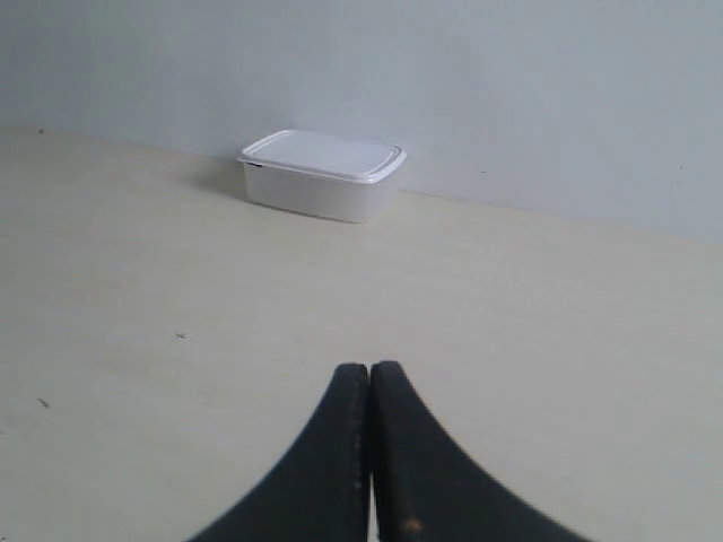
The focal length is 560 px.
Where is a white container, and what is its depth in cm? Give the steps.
Location: (299, 172)
Endpoints: (244, 163), (396, 187)
Span in the image = √((396 − 244)² + (187 − 163)²) = 154 px
True span ≈ 18.7 cm
Depth = focal length × true span / span in the image = 560 × 18.7 / 154 = 68.0 cm
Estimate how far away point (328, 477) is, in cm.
7.5
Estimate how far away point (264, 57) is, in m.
0.72
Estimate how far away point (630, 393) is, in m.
0.42
